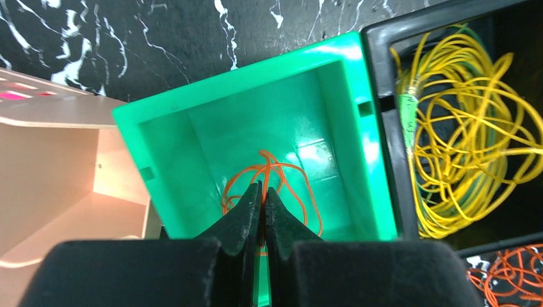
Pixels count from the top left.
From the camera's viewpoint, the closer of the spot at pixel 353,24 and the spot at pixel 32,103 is the spot at pixel 32,103.
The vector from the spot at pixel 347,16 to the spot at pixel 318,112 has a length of 6.7 cm.
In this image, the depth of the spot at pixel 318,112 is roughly 20.4 cm.
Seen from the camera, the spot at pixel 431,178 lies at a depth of 18.8 cm.
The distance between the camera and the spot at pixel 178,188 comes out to 15.5 cm.
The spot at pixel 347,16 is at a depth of 18.7 cm.
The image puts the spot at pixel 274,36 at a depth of 19.2 cm.
